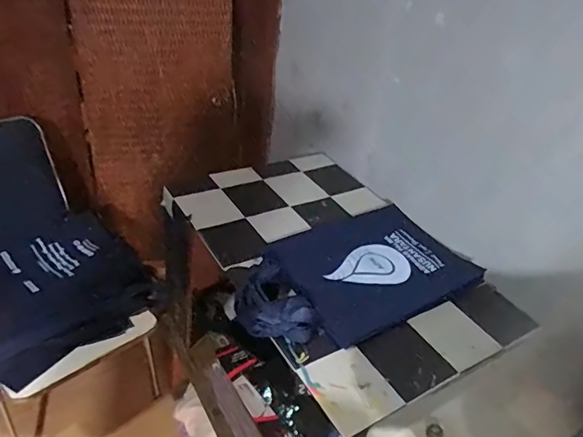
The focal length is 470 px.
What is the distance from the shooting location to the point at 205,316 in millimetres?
1469

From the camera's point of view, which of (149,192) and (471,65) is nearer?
(471,65)

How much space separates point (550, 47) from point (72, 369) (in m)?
1.35

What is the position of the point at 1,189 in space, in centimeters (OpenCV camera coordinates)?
(-80.8, -8.0, 132.3)

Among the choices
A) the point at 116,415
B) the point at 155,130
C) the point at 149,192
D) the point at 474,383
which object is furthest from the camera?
the point at 149,192

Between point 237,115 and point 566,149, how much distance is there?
1.24 meters

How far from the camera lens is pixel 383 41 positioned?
1.32m

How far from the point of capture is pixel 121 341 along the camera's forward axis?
126.1 centimetres

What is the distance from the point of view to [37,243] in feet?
4.44

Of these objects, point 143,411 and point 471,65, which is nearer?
point 471,65

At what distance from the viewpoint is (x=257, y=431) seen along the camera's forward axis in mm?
1120

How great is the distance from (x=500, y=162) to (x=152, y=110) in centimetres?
114.1

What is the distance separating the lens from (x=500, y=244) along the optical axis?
1.17 meters

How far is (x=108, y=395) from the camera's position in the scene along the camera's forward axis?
149.0 cm

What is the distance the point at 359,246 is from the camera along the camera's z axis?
1.10 m

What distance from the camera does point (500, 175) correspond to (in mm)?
1197

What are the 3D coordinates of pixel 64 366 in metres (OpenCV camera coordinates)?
(-0.575, 0.374, 1.201)

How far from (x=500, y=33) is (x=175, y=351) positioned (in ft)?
4.26

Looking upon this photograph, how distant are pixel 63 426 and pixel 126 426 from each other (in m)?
0.18

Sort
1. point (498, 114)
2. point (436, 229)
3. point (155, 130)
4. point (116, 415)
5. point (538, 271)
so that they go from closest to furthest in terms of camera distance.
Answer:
point (538, 271)
point (498, 114)
point (436, 229)
point (116, 415)
point (155, 130)

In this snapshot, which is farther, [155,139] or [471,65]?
[155,139]

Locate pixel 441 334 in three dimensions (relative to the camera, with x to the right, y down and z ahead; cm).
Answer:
(29.0, 22.4, 91.8)

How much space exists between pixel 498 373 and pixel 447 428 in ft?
0.48
